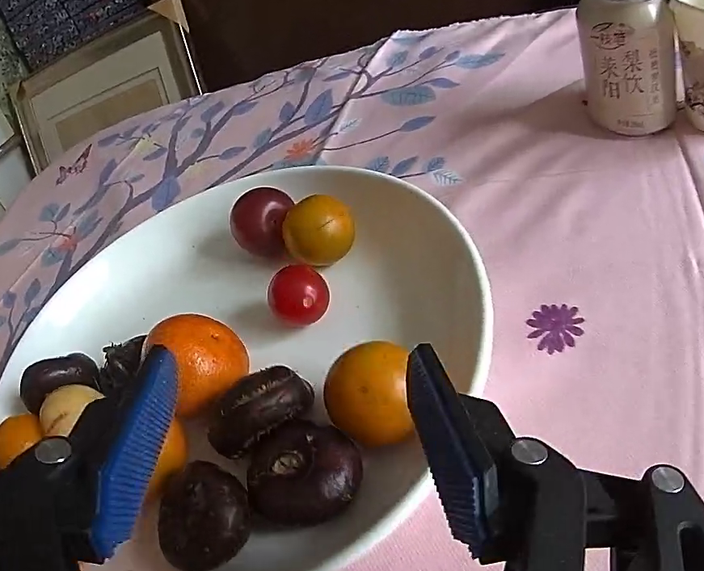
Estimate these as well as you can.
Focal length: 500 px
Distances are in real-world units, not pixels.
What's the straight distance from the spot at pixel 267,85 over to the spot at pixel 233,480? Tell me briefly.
Roughly 17.7 inches in a straight line.

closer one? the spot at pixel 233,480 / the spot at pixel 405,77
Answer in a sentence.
Pretty sure it's the spot at pixel 233,480.

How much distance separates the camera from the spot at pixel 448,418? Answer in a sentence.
It's 3.6 inches away.

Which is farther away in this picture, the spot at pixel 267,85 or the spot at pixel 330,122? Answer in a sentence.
That's the spot at pixel 267,85.

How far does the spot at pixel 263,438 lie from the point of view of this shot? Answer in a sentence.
It's roughly 6.7 inches from the lens.

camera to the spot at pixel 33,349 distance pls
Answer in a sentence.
Its depth is about 9.7 inches.

